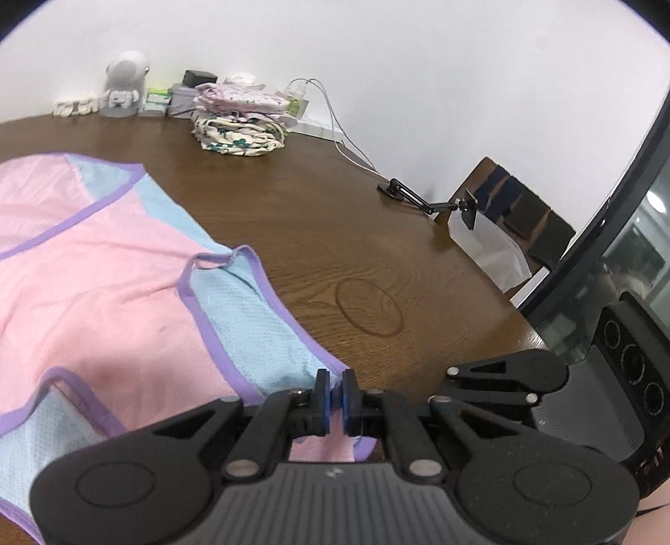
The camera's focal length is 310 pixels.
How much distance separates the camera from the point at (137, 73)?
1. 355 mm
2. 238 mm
1
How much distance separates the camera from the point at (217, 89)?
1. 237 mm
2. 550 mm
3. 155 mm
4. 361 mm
4
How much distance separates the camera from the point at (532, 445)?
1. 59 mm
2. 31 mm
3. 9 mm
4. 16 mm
1
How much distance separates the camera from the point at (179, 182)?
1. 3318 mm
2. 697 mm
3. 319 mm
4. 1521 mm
3
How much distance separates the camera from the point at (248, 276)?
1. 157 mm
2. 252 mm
2
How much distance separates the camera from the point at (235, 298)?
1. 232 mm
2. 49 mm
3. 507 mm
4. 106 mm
1
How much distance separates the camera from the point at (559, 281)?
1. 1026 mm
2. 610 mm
1
